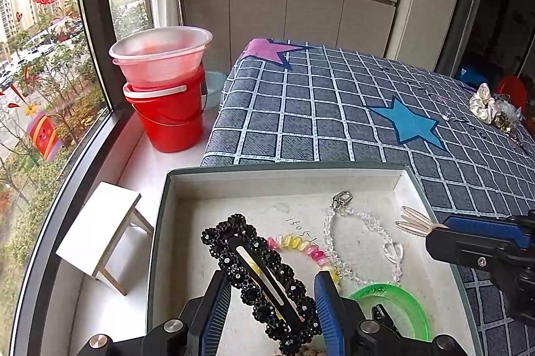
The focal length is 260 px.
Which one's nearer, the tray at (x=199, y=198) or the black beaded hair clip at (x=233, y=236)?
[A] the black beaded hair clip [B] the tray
A

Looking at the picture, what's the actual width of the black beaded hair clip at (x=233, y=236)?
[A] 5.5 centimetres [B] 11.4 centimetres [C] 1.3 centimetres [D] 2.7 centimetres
D

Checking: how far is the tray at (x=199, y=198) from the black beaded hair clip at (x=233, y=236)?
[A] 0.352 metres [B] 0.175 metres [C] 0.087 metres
C

